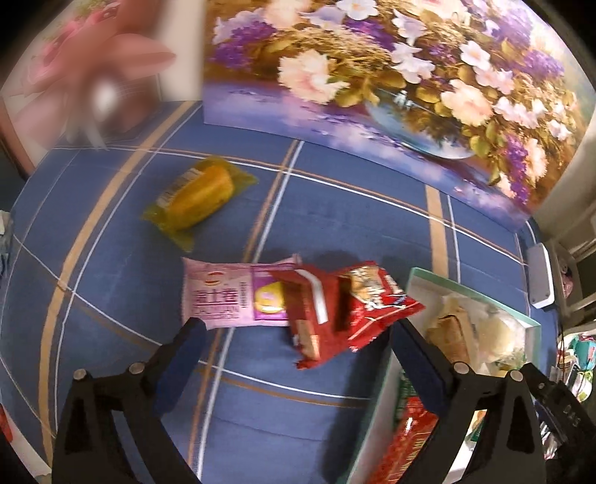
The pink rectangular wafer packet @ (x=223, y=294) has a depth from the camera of 16.2 cm.
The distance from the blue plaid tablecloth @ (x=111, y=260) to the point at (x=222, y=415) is 19.7 cm.
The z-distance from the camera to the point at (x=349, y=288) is 17.0 cm.
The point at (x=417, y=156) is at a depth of 26.5 cm.
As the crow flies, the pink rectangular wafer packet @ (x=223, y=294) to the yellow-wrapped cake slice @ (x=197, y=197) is 9.7 cm.
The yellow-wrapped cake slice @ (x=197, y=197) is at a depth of 19.4 cm.
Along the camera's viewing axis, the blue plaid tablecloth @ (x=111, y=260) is 19.2 cm out.
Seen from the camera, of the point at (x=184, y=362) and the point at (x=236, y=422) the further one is the point at (x=236, y=422).
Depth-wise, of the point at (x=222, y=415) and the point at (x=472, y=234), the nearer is the point at (x=222, y=415).
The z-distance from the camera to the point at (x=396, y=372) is 17.9 cm.
